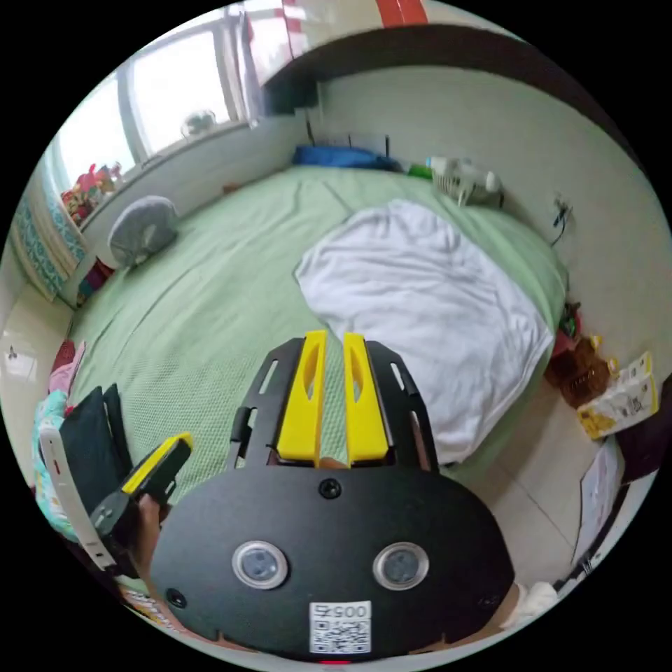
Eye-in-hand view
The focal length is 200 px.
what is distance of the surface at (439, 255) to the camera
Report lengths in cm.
26.6 cm, roughly.
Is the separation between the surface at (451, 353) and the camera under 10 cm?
No.
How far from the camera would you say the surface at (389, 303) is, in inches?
Roughly 9.9 in.
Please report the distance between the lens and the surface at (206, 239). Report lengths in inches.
About 23.4 in from the camera.
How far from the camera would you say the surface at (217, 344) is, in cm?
The surface at (217, 344) sits about 32.0 cm away.
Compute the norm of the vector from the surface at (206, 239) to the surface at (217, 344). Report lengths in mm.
That's roughly 558 mm.
